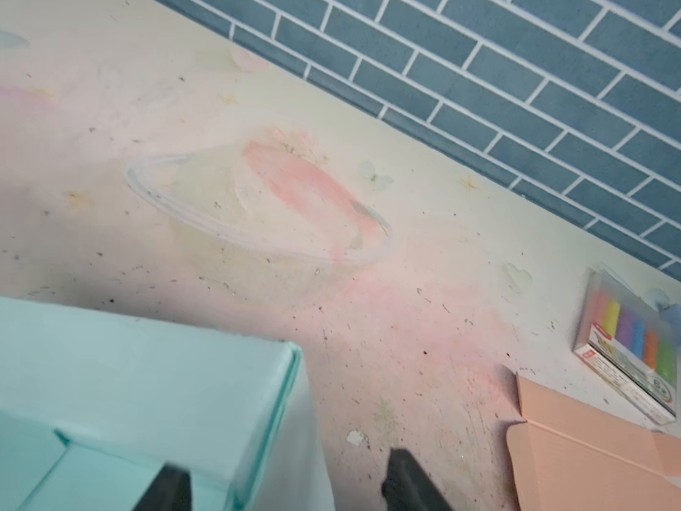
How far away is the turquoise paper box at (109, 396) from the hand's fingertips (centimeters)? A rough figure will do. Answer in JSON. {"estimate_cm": 5}
